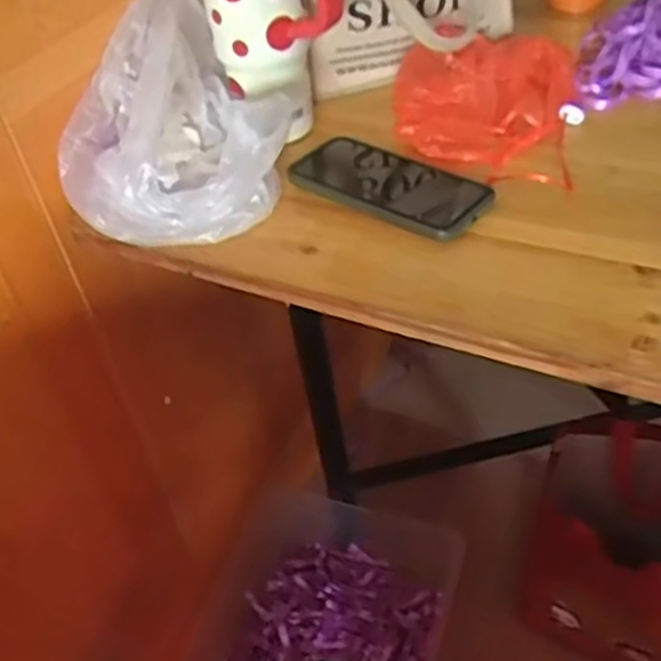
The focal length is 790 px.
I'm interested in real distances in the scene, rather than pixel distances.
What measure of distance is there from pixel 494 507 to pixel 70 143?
0.76m

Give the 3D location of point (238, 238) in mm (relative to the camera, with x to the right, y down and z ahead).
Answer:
(-73, -73, 619)

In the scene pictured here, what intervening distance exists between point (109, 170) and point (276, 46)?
183 millimetres

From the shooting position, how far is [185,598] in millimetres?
1047

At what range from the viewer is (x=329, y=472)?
3.741 ft

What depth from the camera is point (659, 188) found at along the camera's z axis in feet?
2.02

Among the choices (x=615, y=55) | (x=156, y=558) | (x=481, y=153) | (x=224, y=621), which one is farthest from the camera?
(x=224, y=621)

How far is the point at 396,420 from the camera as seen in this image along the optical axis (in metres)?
1.44

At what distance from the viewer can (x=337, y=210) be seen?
25.05 inches

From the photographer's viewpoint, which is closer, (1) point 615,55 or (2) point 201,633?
(1) point 615,55

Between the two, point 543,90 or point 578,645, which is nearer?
point 543,90

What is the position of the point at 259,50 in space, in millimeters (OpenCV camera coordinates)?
(-60, -236, 658)

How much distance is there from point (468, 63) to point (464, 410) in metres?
0.79

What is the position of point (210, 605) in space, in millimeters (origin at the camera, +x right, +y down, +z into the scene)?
(-163, 374, 1089)

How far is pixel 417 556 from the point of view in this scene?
1144mm

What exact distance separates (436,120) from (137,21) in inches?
11.06

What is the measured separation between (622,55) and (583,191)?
236 mm

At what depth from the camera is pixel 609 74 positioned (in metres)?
0.73

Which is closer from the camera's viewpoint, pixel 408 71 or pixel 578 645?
pixel 408 71

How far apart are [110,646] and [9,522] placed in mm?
277

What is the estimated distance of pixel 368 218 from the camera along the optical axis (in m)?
0.62

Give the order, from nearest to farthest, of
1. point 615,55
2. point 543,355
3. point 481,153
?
1. point 543,355
2. point 481,153
3. point 615,55

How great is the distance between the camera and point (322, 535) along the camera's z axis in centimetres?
121.2
